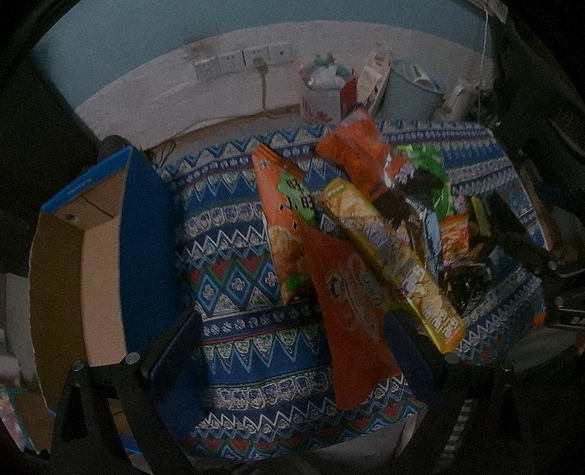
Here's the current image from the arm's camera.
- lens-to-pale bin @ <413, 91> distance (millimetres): 554
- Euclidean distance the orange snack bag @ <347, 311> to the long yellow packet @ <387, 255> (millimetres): 73
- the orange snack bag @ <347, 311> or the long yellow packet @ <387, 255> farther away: long yellow packet
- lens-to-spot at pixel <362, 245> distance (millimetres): 208
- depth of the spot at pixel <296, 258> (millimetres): 192
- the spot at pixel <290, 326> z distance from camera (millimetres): 226
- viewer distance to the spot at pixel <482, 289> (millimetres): 172
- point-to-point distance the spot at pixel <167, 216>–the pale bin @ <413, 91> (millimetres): 824
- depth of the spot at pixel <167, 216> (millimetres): 257
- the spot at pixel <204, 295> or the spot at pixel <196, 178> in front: spot at pixel <204, 295>
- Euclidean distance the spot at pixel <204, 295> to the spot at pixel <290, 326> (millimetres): 100
